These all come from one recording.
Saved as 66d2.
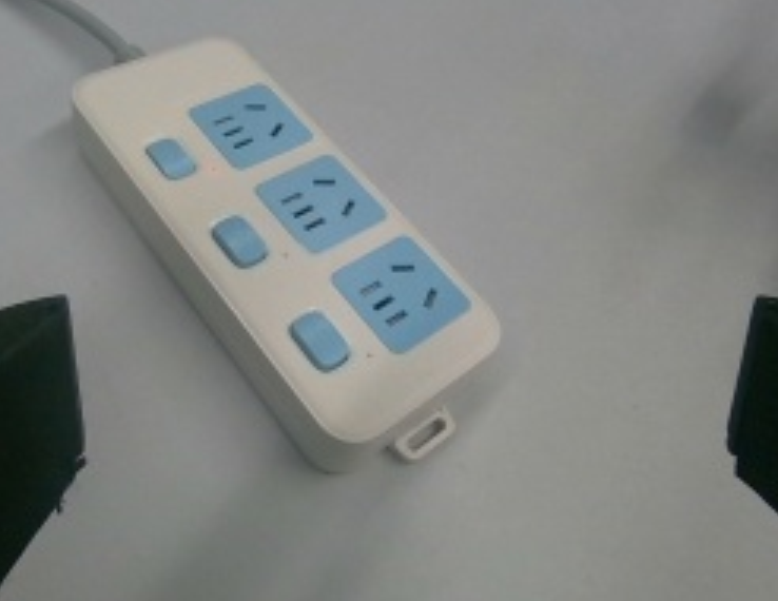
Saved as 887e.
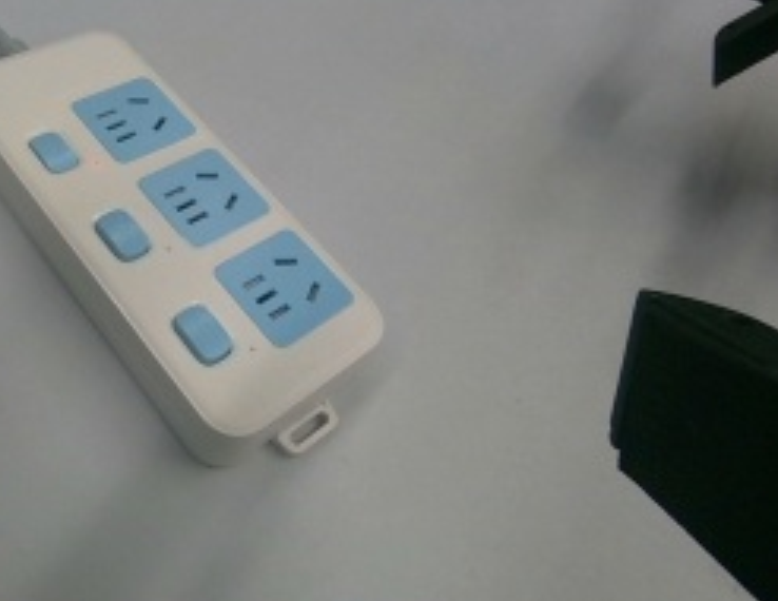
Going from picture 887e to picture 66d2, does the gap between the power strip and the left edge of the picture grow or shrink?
grow
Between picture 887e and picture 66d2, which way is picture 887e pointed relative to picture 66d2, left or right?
right
